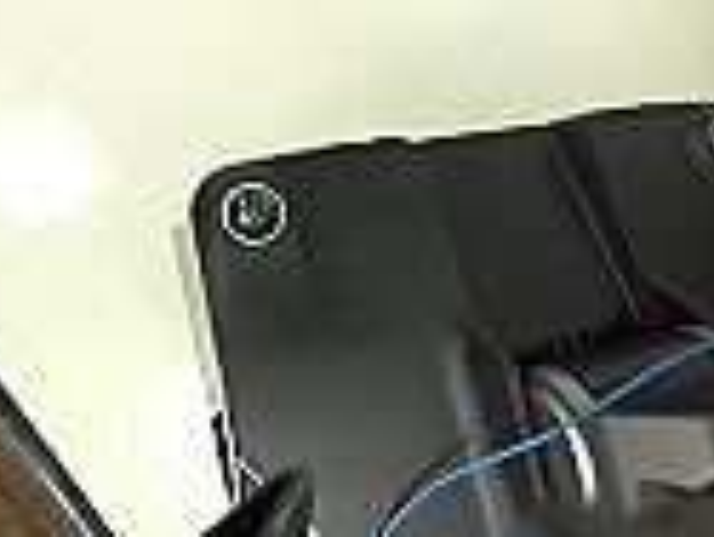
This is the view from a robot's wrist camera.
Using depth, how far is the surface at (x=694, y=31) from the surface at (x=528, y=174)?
75.3 cm or so.

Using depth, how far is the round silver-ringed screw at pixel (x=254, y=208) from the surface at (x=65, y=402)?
41.5 cm or so.

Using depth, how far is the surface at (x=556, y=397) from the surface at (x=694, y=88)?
90.3 cm or so.

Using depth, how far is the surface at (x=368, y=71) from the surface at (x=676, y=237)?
51.6 cm or so.

